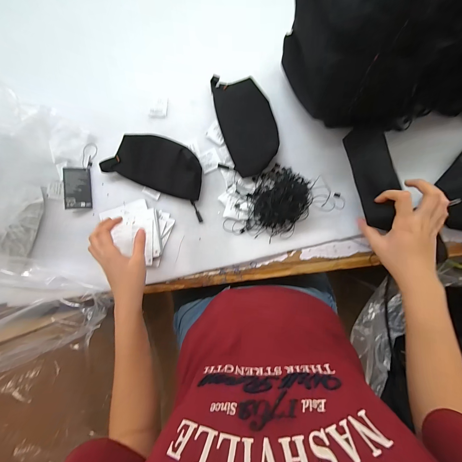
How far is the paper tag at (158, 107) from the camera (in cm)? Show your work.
Edges: (159, 98), (159, 118)
Actual size ≈ 4.4 cm
Apparent size = 118 − 98 = 20 px
Focal length ≈ 230 px
Distance from the camera = focal length × actual size / apparent size = 230 × 4.4 / 20 = 50.6 cm
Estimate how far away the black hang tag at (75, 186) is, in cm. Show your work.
Edges: (77, 167), (77, 209)
Actual size ≈ 8.9 cm
Apparent size = 209 − 167 = 42 px
Distance from the camera = focal length × actual size / apparent size = 230 × 8.9 / 42 = 48.7 cm
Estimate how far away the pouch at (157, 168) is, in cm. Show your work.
Edges: (100, 162), (199, 198)
Actual size ≈ 20.6 cm
Apparent size = √((199 − 100)² + (198 − 162)²) = 105 px
Distance from the camera = focal length × actual size / apparent size = 230 × 20.6 / 105 = 45.1 cm
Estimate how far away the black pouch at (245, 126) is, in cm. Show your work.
Edges: (217, 76), (251, 177)
Actual size ≈ 20.0 cm
Apparent size = √((251 − 217)² + (177 − 76)²) = 107 px
Distance from the camera = focal length × actual size / apparent size = 230 × 20.0 / 107 = 43.0 cm
